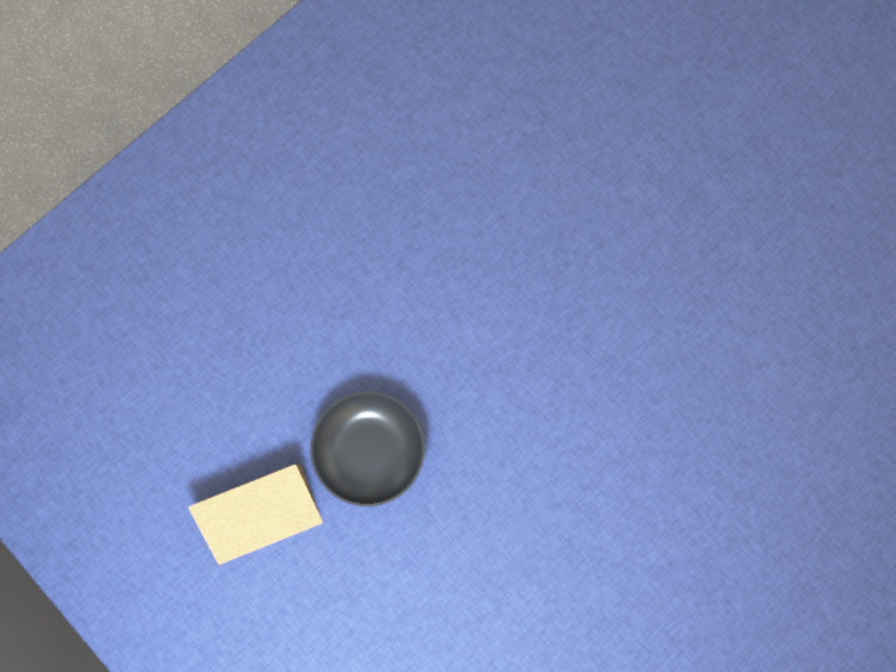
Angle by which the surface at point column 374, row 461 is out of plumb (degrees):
90
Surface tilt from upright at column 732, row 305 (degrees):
90
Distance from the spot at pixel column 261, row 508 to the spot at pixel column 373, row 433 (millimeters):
147
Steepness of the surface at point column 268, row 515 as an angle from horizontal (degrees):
29
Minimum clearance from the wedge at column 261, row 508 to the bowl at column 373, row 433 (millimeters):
14
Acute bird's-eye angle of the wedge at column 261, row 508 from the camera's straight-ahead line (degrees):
68
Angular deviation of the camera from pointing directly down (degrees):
6
